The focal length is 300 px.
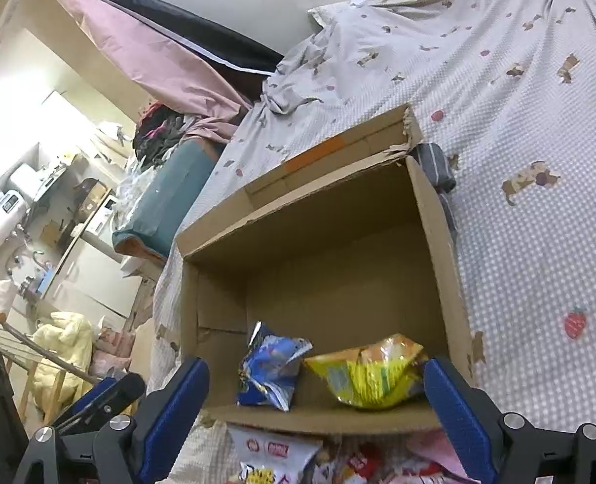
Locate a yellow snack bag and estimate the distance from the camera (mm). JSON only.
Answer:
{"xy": [371, 369], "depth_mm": 208}

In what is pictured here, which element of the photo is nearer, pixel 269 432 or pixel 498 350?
pixel 498 350

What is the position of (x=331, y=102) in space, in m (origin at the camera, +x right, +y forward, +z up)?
(0.086, 0.773, 0.387)

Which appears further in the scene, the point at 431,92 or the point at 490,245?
the point at 431,92

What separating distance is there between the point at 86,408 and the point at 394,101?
24.50 inches

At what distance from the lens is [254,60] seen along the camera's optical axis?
1.181 meters

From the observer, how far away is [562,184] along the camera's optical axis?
0.221 m

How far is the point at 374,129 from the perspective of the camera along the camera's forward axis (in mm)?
368

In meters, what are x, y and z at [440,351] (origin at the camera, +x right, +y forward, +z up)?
(0.123, 0.229, -0.092)

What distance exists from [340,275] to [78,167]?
3.276 meters

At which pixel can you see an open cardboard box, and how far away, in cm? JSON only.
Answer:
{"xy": [319, 226], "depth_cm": 29.6}

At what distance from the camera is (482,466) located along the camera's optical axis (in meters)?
0.052

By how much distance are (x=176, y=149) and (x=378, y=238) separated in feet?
2.703

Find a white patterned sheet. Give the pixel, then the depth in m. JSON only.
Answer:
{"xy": [576, 226], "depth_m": 0.194}

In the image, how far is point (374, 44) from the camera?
0.809 meters

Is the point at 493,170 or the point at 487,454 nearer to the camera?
the point at 487,454

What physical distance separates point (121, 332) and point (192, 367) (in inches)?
97.78

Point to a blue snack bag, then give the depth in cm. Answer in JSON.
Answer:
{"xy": [272, 366], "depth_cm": 28.1}

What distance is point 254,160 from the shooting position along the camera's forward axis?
0.785 m

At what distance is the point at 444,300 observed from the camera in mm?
161

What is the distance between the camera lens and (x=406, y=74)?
0.599 m
